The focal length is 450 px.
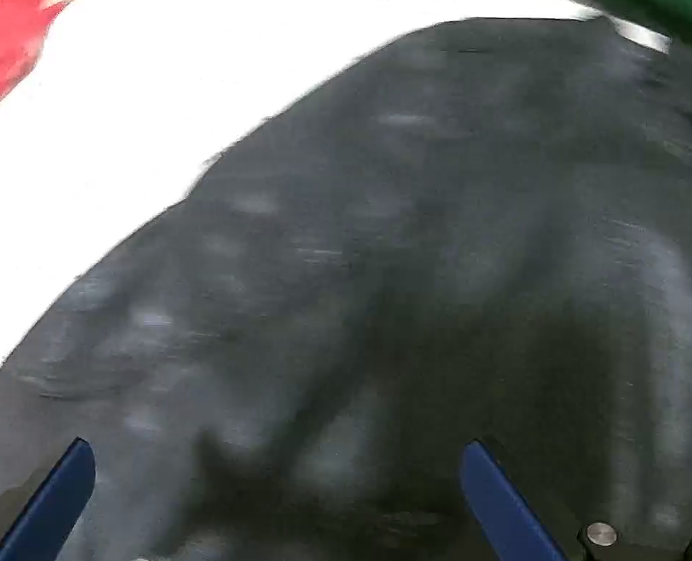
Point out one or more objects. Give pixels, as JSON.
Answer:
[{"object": "white cover", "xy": [164, 70]}, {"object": "large dark garment", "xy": [418, 288]}]

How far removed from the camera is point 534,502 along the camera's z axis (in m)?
0.082

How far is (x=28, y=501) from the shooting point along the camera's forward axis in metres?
0.067

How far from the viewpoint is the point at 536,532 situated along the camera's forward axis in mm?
73

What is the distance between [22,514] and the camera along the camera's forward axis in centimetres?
6.3
